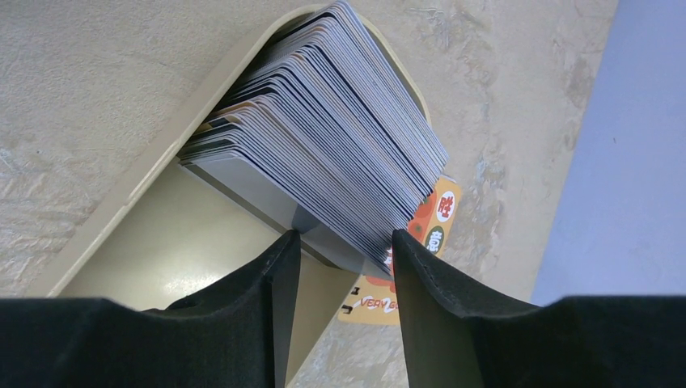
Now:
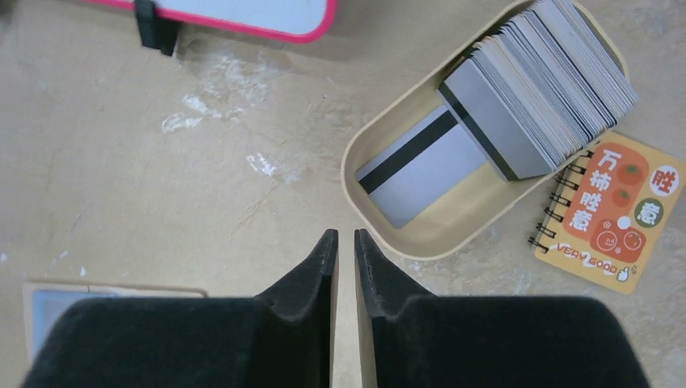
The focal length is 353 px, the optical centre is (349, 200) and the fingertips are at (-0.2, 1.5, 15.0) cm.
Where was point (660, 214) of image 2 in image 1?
[441, 239]
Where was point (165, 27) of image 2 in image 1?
out of view
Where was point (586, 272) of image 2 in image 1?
[386, 318]
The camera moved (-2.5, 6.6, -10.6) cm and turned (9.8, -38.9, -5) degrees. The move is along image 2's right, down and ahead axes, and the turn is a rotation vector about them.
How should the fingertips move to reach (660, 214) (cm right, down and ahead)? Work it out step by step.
In image 1: (441, 239)
Lens distortion: small
Corrected for the turn = (441, 239) rotated by (-9.8, 38.9, 5) degrees = (833, 381)
Parallax in x = 833 - 660 = 173 px
Pixels from centre = 833 - 349 = 484 px
Depth = (focal length * move right - pixels from centre * move ahead) / parallax = (353 * (-2.5) - 484 * (-10.6)) / 173 = (-882.5 - (-5130.4)) / 173 = 4247.9 / 173 = 24.6 cm
Right of the camera ~ 22.0 cm
Down from the camera ~ 1.0 cm
From the fingertips = (right, down, depth) - fingertips = (22.0, 1.0, 24.6) - (-0.2, 1.5, 15.0) = (22.2, -0.5, 9.6) cm
Between the fingers? no
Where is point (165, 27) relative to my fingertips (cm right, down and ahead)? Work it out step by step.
In image 1: out of view, so can't triangulate
Depth by eye ~ 24.5 cm
Right of the camera ~ -13.0 cm
Down from the camera ~ -12.2 cm
From the fingertips = (right, down, depth) - fingertips = (-13.0, -12.2, 24.5) - (-0.2, 1.5, 15.0) = (-12.8, -13.7, 9.5) cm
Between the fingers? no
